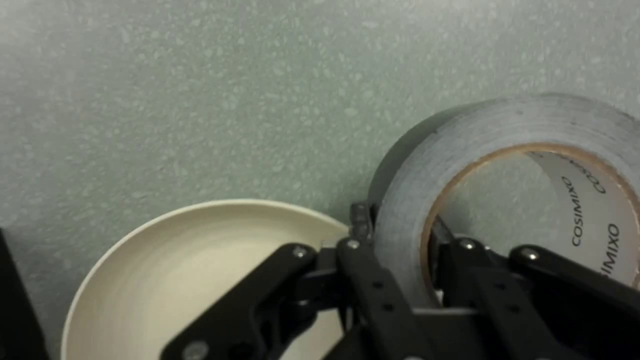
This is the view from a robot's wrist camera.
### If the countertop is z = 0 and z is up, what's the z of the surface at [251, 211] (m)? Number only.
0.024

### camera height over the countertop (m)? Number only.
0.258

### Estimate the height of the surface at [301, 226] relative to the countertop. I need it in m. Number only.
0.022

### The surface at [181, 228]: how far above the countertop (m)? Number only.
0.023

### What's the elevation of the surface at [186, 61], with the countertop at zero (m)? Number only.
0.000

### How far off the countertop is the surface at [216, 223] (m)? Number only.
0.017

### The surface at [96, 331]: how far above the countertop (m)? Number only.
0.025

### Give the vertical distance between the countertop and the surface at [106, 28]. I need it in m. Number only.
0.000

